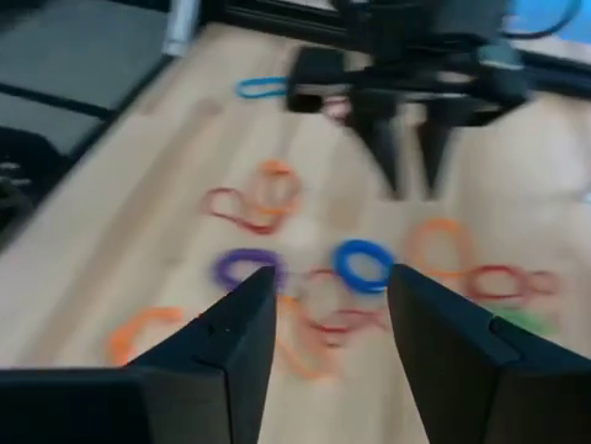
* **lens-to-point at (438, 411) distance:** 7.9cm
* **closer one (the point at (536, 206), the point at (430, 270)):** The point at (430, 270)
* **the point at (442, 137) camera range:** 29.4cm
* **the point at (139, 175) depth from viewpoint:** 38.8cm
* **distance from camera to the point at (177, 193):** 37.7cm
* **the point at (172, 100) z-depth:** 46.8cm
